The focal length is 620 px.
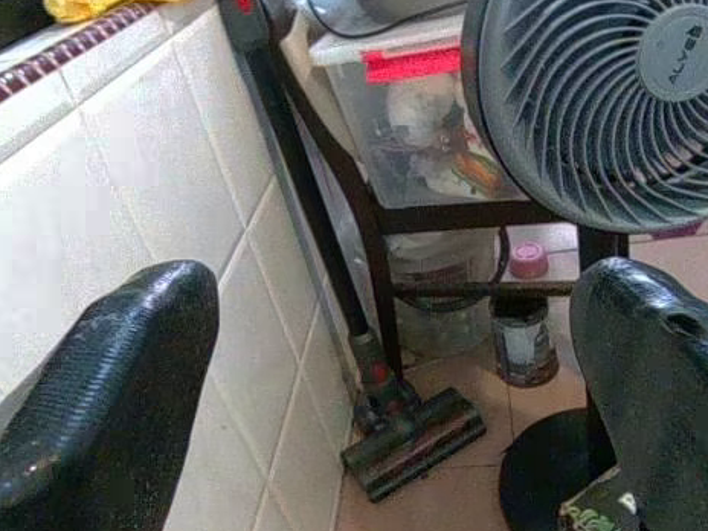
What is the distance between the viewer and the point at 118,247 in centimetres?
49.9

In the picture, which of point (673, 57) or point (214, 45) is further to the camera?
point (214, 45)

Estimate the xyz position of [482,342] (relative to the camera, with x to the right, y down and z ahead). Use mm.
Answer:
(229, 136, 1111)

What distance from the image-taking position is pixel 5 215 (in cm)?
39.8

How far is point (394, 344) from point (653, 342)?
0.931 meters

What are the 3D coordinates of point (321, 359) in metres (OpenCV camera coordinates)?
(-0.048, 0.136, 0.915)

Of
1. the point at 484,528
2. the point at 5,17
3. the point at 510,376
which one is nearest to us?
the point at 5,17

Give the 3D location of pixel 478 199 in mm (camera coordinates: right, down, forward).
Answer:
(164, -88, 825)

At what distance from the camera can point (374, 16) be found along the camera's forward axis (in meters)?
0.759

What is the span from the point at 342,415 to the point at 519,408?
28.2 centimetres

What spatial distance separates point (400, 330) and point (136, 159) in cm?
62.5

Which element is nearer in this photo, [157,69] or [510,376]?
[157,69]

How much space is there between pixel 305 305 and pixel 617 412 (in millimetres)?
806

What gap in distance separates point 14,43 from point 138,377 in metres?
0.543

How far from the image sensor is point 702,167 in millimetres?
425

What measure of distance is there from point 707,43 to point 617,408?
14.92 inches

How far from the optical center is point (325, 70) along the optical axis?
2.489 ft

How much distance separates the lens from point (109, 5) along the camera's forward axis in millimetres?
549

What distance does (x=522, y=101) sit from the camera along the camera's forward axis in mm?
392

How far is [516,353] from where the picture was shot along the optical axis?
1.000m

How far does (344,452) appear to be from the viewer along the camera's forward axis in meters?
0.951

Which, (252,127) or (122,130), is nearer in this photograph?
(122,130)

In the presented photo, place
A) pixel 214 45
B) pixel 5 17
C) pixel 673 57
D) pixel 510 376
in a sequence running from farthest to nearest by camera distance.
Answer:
pixel 510 376, pixel 214 45, pixel 5 17, pixel 673 57
